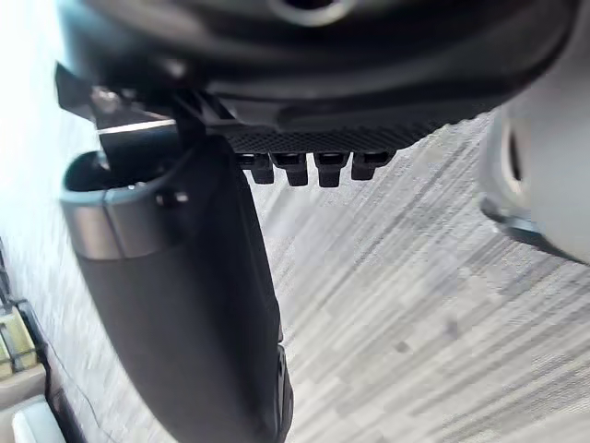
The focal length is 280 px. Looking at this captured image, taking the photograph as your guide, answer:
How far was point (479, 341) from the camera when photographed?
24.20 inches

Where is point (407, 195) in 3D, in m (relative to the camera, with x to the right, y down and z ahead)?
(0.238, -0.069, 0.626)

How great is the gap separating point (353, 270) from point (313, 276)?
0.419 feet

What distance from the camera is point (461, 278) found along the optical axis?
0.601 meters

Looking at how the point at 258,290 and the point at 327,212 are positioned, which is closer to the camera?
the point at 258,290

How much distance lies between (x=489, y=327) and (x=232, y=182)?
71.7cm

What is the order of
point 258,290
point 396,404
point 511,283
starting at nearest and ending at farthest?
point 258,290, point 511,283, point 396,404

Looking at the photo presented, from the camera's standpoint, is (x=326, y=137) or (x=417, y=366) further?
(x=417, y=366)

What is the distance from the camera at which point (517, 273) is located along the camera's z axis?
0.556m

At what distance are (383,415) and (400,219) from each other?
0.562 metres

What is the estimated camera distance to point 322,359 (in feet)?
2.770

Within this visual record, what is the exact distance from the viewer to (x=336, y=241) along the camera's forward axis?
733mm

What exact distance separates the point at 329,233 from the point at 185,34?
707 mm

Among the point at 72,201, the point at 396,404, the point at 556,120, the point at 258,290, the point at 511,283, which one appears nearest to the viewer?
the point at 72,201

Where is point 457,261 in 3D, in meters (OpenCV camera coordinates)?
(0.335, 0.077, 0.600)

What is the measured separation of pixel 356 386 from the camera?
2.630ft

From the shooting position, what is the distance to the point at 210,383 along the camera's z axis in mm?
62

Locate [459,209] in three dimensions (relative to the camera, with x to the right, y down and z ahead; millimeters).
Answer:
(329, -33, 582)

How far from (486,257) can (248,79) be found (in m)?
0.661

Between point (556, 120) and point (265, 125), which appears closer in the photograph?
point (265, 125)

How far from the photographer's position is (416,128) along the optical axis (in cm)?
7.0

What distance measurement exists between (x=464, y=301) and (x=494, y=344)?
113 millimetres

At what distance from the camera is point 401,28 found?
0.139ft
